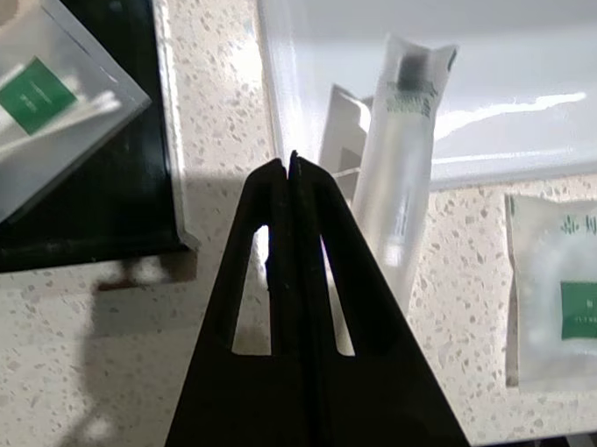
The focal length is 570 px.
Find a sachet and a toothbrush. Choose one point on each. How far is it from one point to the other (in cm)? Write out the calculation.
Sachet: at (579, 292), depth ≈ 26.4 cm
Toothbrush: at (399, 174), depth ≈ 27.6 cm
Gap in the image plane ≈ 9.8 cm
Depth gap = 27.6 − 26.4 = 1.2 cm
Straight-line distance = √(gap in the image plane² + depth gap²) = √(9.8² + 1.2²) = 9.9 cm
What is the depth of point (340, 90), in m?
0.429
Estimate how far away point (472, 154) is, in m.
0.438
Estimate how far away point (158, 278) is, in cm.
28.5
